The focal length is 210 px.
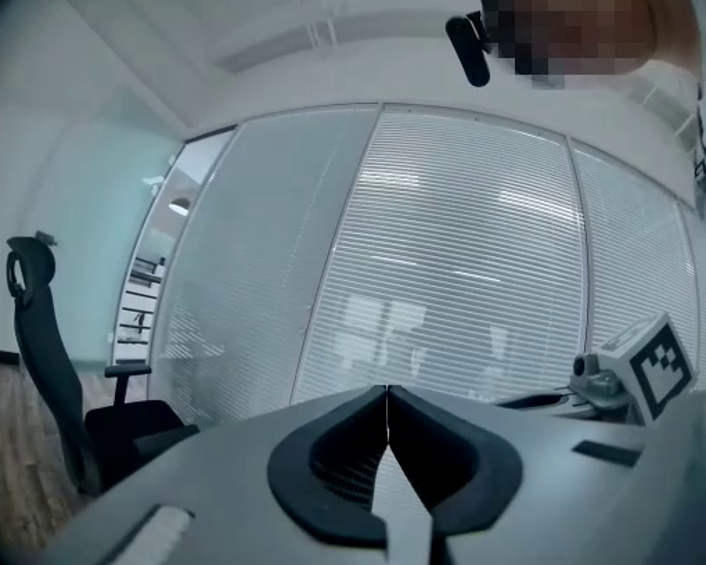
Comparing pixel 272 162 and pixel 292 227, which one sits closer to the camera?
pixel 292 227

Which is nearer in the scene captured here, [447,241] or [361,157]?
[447,241]

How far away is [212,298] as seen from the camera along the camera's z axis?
39.72 inches

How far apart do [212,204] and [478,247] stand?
1.51 meters

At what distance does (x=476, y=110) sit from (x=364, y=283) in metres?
1.15

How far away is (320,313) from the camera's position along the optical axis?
820 millimetres

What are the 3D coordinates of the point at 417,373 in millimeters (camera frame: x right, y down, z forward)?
(218, 317, 665)

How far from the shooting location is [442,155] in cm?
84.0

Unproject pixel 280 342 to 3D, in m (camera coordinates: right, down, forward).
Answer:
(-0.305, 0.248, 0.842)

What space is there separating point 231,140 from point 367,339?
68.49 inches

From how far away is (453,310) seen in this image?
680 mm

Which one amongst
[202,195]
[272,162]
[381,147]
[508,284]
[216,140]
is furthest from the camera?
[216,140]

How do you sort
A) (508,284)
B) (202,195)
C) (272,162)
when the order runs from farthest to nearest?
(202,195) > (272,162) > (508,284)

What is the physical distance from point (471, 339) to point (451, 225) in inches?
17.66

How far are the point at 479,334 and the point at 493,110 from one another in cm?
120.7

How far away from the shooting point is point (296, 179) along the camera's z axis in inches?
40.66

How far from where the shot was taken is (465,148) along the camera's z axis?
2.682 ft

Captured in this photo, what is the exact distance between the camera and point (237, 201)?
1123 millimetres

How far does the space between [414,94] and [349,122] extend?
411mm

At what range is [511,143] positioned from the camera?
29.92 inches

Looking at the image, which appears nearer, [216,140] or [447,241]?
[447,241]

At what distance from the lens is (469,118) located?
33.71 inches

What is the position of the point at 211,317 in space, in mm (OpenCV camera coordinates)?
(-733, 177, 985)
